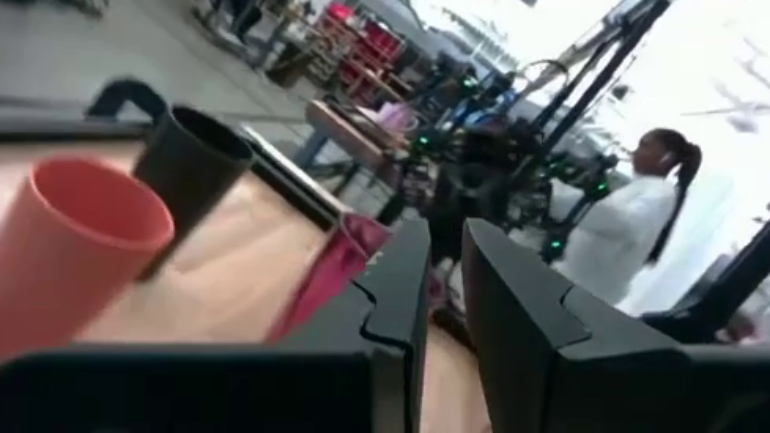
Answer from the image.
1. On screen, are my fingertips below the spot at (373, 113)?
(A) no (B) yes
B
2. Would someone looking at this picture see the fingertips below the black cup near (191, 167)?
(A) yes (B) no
A
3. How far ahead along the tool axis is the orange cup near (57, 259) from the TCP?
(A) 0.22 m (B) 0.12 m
B
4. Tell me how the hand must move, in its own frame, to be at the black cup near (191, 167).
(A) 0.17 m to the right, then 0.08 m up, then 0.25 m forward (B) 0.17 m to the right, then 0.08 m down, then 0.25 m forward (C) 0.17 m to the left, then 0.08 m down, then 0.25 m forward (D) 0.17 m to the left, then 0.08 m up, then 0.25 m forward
C
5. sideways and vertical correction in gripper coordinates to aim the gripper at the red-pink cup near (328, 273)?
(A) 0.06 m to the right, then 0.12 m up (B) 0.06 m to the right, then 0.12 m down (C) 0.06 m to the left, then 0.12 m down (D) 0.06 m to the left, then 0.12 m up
C
